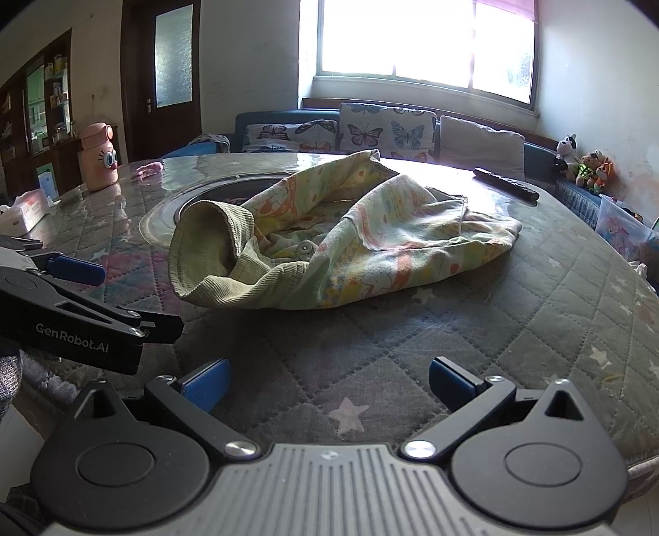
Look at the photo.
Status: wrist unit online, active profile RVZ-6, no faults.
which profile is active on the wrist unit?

The active profile is RVZ-6.

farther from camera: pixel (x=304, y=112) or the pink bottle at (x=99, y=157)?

Pixel (x=304, y=112)

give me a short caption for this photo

Crumpled patterned garment on a quilted tabletop

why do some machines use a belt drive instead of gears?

Belts run quietly, absorb shock and can link shafts that are far apart without lubrication.

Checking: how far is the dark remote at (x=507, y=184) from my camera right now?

Approximately 53.1 cm

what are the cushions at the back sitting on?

A blue sofa

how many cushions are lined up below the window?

Three

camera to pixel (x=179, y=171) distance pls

Approximately 56.1 cm

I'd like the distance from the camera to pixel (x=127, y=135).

Approximately 207.4 cm

